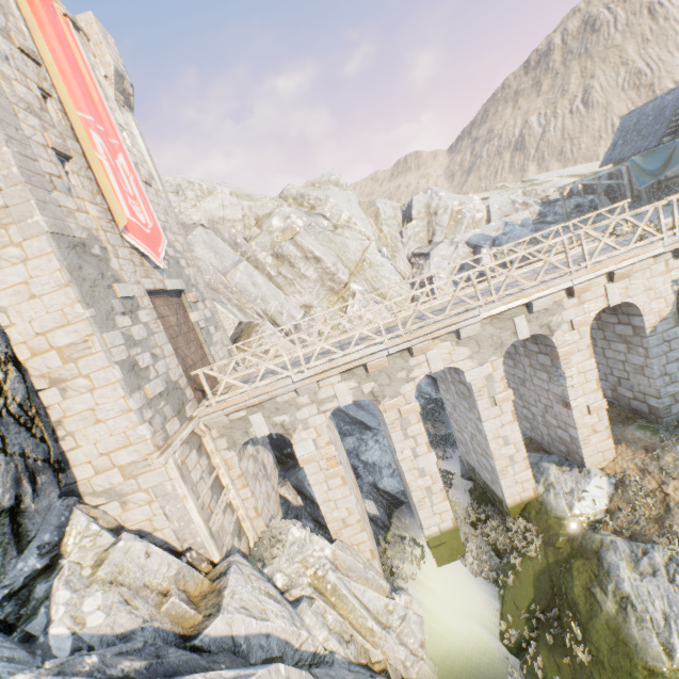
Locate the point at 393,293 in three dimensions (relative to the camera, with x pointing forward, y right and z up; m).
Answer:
(27.99, 4.46, 3.78)

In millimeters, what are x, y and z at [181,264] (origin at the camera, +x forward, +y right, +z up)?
(13985, -6470, 3072)

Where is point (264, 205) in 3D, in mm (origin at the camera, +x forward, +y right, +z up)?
(28062, -6137, 11073)

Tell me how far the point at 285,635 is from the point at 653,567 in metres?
8.97

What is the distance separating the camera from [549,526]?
10849 mm

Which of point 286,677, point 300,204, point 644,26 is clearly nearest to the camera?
point 286,677

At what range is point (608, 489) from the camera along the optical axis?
1116 centimetres

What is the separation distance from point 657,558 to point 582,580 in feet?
5.96

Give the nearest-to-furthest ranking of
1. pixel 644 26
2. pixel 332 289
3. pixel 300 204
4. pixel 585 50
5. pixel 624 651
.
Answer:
pixel 624 651 < pixel 332 289 < pixel 300 204 < pixel 644 26 < pixel 585 50

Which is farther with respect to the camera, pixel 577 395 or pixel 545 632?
pixel 577 395

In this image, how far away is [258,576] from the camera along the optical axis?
27.2ft

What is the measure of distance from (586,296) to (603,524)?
7.06 metres

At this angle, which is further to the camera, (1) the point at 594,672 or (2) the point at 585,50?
(2) the point at 585,50

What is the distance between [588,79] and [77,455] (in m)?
108

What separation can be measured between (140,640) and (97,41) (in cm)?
1878

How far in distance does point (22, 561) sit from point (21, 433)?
2246 millimetres

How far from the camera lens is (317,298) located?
83.5 feet

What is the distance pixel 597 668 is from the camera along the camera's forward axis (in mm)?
7460

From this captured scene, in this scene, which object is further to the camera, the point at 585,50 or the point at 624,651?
the point at 585,50

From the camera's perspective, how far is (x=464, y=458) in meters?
15.4

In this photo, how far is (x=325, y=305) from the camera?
2548cm

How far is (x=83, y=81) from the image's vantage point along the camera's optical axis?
10970 mm

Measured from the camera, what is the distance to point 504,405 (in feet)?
36.8
